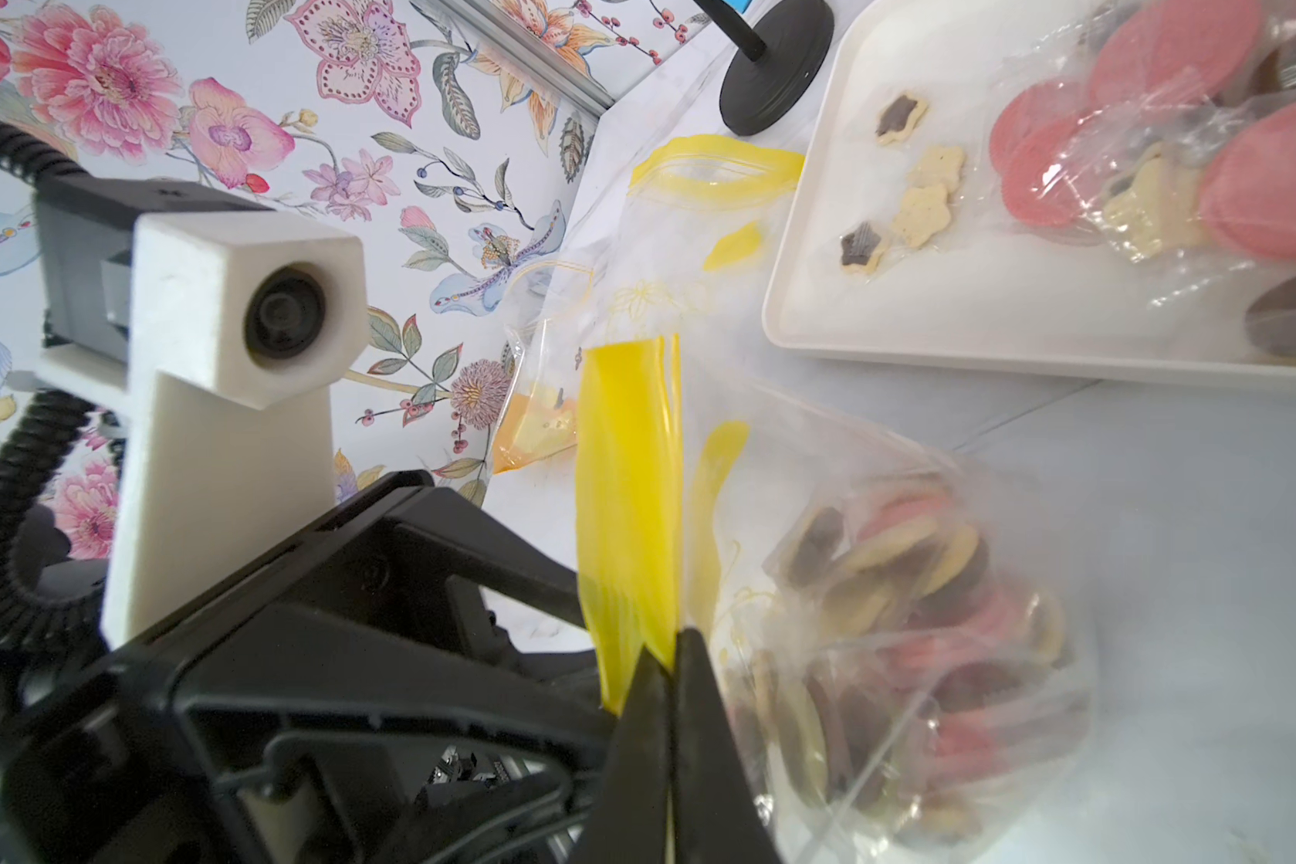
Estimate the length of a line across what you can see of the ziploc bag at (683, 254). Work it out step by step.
Real size: about 38.1 cm
Edge pixels: (497, 435), (790, 152)
Size in pixels = sqrt((790 - 497)^2 + (435 - 152)^2) = 407 px
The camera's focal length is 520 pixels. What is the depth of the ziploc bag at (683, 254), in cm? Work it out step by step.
Distance from the camera = focal length * real size / size in pixels = 520 * 38.1 / 407 = 48.7 cm
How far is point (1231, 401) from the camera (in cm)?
17.0
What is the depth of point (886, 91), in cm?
32.2
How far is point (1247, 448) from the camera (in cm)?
16.4
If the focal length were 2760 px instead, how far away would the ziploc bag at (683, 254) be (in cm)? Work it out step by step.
Distance from the camera = focal length * real size / size in pixels = 2760 * 38.1 / 407 = 258.4 cm
